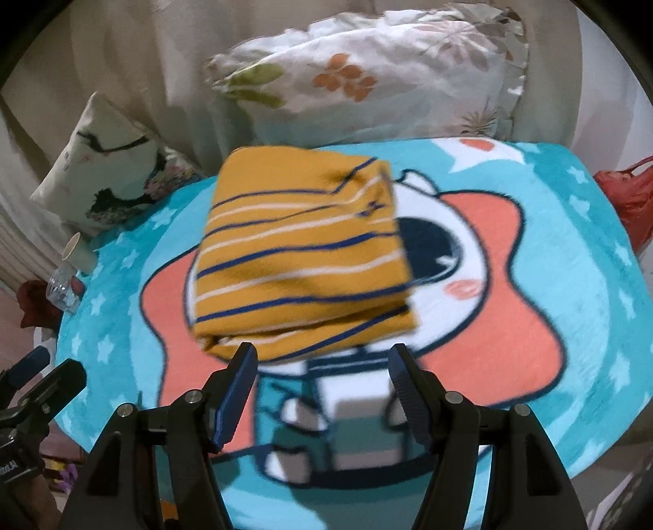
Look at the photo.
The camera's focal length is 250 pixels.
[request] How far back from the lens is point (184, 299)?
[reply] approx. 11.1 inches
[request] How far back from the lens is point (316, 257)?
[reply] approx. 7.1 inches
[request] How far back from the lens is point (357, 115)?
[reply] approx. 12.1 inches
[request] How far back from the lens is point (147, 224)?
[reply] approx. 15.6 inches
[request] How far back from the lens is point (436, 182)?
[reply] approx. 11.2 inches
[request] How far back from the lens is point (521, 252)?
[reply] approx. 8.3 inches
